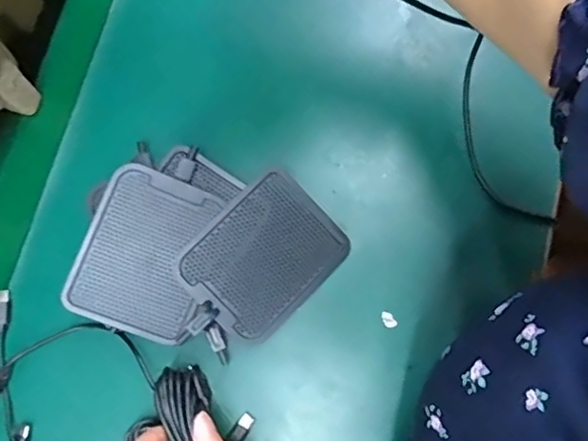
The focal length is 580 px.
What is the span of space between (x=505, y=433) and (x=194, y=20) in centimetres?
35.2

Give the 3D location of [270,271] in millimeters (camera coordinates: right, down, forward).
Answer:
(-16, 34, 386)

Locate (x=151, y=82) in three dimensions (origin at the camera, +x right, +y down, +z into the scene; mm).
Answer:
(-108, -104, 438)

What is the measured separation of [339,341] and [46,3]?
35.5 cm

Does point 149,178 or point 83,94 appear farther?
point 83,94

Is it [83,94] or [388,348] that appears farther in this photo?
[83,94]

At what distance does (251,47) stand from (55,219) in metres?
0.194

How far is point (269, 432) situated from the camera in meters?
0.374

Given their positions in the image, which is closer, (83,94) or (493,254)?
(493,254)

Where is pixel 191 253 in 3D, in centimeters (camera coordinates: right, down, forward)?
(-6.6, 2.1, 37.2)

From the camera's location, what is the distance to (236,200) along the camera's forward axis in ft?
1.254

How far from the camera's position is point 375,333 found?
15.13 inches

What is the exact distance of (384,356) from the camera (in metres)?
0.380

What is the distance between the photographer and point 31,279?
405mm

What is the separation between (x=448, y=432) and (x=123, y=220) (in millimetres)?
229

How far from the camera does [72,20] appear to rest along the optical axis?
0.450 m

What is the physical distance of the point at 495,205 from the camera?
0.393 meters

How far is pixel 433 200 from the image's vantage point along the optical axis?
40.7 centimetres

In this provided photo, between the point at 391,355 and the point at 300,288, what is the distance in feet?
0.243

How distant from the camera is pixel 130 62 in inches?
17.00
